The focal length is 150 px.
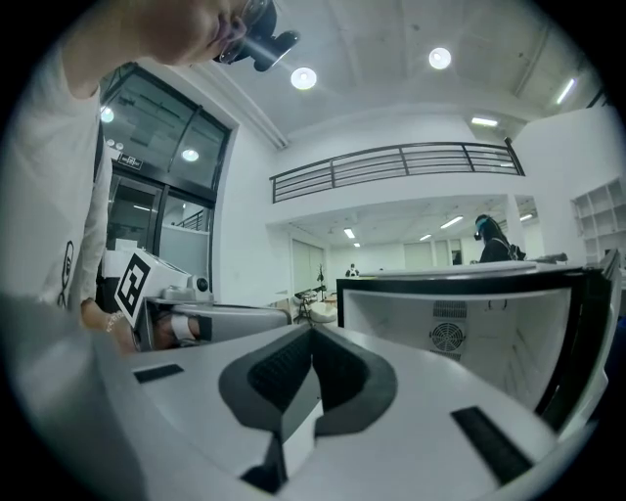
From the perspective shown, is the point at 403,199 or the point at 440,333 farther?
the point at 403,199

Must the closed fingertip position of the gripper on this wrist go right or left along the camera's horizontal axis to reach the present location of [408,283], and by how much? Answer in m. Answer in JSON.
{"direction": "right", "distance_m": 0.154}

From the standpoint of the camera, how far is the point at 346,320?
306 mm

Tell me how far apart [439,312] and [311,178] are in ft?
11.629

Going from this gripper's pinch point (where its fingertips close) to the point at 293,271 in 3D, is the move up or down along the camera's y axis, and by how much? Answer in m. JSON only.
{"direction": "down", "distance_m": 0.594}

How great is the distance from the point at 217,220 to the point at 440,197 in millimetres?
4078

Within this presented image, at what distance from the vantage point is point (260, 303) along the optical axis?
7.352 feet

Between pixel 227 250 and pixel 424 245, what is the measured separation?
303.45 inches

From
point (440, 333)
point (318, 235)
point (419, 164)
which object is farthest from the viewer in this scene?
point (318, 235)

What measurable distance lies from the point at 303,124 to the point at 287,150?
2.825 feet

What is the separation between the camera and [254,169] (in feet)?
10.156

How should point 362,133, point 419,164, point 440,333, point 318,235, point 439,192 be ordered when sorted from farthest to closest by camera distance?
point 318,235, point 362,133, point 419,164, point 439,192, point 440,333

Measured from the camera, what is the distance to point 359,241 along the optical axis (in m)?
6.553

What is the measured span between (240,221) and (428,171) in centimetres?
399.9

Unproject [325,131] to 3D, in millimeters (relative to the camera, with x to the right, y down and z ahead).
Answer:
(243, -3281, 3349)

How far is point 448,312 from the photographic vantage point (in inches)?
11.46

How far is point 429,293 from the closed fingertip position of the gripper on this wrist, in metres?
0.191

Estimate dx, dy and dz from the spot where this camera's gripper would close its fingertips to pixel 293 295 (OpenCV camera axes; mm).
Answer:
(-697, 1314, 4383)

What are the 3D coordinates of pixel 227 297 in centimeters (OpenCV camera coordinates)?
(-153.2, 79.8, 224.5)

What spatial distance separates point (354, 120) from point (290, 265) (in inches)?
176.88

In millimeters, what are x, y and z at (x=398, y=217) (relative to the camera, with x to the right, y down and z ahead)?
(2260, -934, 3676)

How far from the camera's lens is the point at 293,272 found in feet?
15.395

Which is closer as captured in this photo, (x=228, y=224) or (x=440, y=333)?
(x=440, y=333)

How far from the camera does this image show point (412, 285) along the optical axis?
20.5cm

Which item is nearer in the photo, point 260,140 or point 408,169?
point 408,169

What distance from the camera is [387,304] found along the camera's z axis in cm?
41.2

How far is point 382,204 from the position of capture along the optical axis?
8.456 feet
